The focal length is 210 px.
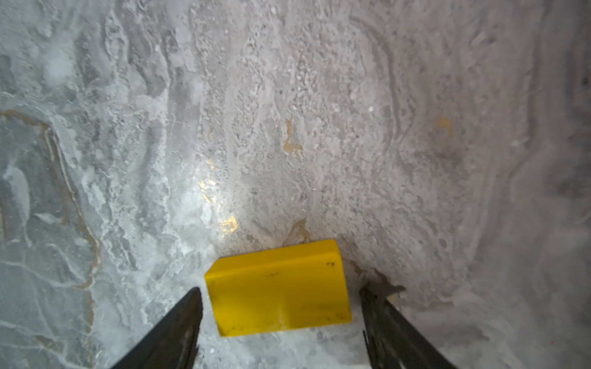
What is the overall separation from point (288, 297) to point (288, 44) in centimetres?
9.7

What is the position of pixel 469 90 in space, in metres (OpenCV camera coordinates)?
(0.072, -0.033, 0.079)

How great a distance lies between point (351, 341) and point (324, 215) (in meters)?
0.06

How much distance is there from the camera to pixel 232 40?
87 mm

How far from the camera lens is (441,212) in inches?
3.42

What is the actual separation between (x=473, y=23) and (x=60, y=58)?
17.6 cm

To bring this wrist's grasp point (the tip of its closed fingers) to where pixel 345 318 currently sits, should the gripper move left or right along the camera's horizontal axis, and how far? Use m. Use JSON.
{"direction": "right", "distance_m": 0.024}

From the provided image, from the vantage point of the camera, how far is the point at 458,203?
86 mm

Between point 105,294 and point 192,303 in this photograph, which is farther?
point 105,294

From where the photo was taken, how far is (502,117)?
0.08m

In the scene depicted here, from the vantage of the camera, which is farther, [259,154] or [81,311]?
[81,311]

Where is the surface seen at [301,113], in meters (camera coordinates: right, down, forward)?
(0.008, -0.027, 0.088)

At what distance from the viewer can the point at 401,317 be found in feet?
0.24

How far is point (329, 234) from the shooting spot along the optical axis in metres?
0.09

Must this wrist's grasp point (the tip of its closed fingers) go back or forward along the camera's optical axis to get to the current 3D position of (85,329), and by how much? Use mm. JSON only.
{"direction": "forward", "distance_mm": 25}

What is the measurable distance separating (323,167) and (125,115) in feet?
0.31

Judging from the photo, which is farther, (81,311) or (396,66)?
(81,311)

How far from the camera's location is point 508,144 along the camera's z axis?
8.0cm

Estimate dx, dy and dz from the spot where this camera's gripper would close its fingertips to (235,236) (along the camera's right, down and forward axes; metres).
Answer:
(-0.024, -0.026, 0.005)

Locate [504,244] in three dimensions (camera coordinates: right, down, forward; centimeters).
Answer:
(9.2, 2.4, 8.6)

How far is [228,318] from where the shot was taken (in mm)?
90

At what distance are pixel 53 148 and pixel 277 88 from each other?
0.385 ft

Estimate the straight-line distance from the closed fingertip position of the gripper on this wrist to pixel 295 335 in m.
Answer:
0.02

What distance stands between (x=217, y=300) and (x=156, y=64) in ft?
0.33

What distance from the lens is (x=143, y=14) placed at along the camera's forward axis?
0.294ft
